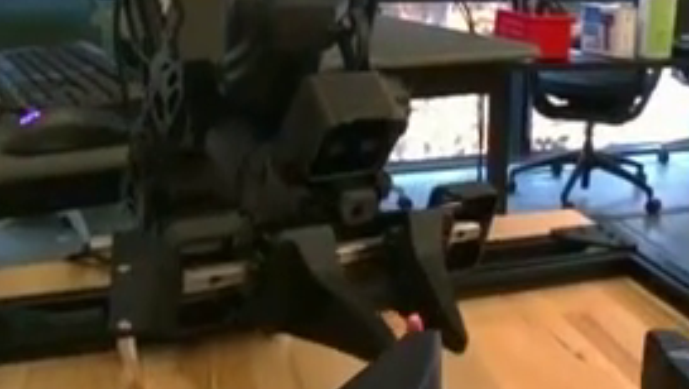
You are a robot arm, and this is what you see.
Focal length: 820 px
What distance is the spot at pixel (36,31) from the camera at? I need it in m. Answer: 3.042 m
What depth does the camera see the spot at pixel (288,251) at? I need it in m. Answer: 0.385 m
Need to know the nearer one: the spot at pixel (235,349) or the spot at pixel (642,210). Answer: the spot at pixel (235,349)
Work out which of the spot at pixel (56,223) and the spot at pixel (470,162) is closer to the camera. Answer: the spot at pixel (56,223)
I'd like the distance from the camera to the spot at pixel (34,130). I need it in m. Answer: 0.899 m
